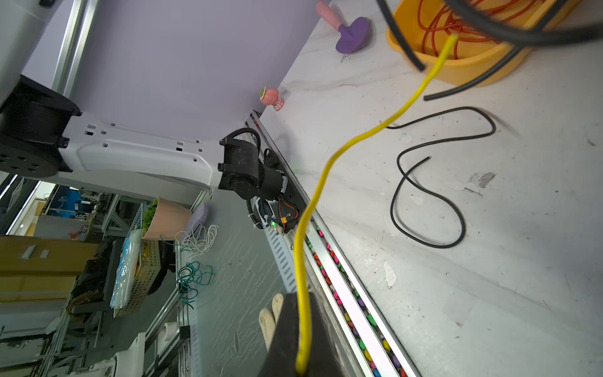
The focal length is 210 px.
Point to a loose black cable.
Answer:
(424, 196)

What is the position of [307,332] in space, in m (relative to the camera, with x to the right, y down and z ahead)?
(0.003, 0.046, 0.069)

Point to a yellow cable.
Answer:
(326, 166)

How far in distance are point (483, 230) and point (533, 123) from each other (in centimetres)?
11.3

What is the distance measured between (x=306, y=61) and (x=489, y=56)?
0.41 meters

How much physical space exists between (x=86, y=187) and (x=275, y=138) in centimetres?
78.2

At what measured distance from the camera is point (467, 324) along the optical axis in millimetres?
209

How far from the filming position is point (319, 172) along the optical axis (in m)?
0.40

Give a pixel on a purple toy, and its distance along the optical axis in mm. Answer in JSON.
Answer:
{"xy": [354, 35], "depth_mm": 430}

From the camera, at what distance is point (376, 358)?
259 millimetres

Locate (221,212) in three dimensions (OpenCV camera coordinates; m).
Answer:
(-0.229, 0.086, 0.634)

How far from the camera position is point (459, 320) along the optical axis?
21.4 cm

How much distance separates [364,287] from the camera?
0.29 m

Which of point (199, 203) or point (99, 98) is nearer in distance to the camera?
point (99, 98)

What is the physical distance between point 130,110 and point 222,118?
0.22 m

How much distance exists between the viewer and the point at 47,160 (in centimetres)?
25.6

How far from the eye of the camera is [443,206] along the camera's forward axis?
24.9cm

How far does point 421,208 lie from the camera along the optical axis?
26.6 centimetres

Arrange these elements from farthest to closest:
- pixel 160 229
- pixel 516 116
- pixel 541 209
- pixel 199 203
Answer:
pixel 199 203
pixel 160 229
pixel 516 116
pixel 541 209

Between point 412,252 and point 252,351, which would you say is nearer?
point 412,252
